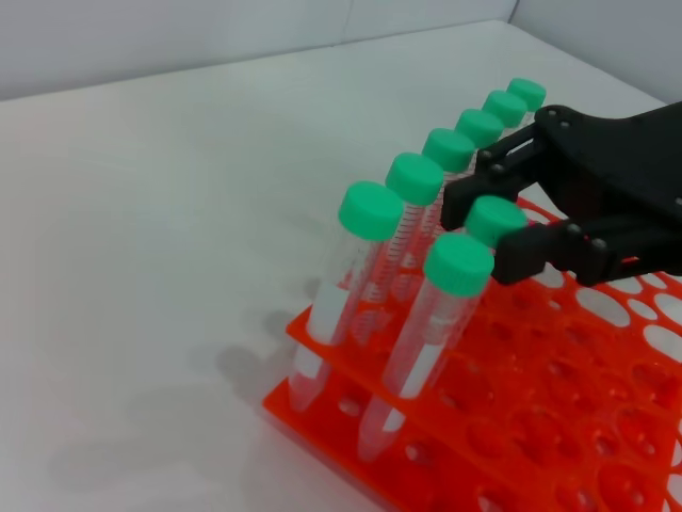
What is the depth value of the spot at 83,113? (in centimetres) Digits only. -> 41.8
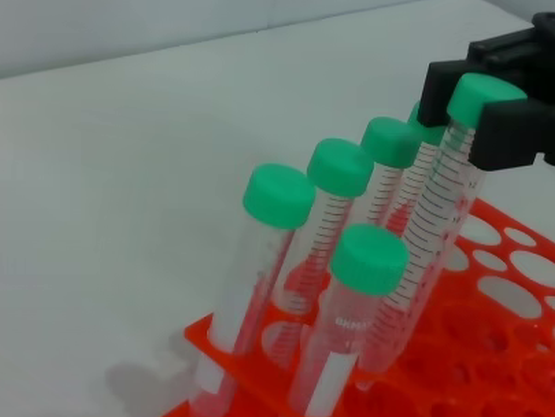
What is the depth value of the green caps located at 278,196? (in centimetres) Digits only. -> 23.2
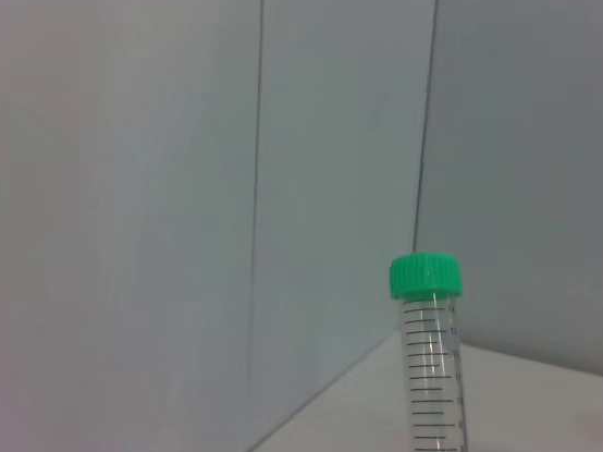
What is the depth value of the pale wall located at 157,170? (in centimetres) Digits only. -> 40.8
